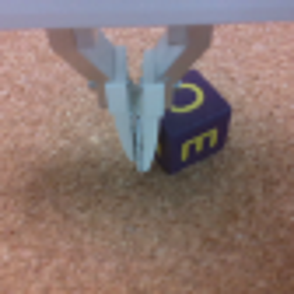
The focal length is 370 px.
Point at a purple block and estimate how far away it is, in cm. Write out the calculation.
Position in the image: (194, 127)
Endpoints: (176, 168), (212, 88)
Span in pixels = √((212 - 176)² + (168 - 88)²) = 88 px
True span ≈ 4.4 cm
Distance from the camera = focal length · true span / span in pixels = 370 · 4.4 / 88 = 18.5 cm
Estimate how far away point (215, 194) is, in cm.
18.7
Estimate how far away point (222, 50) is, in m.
0.25
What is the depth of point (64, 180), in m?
0.20
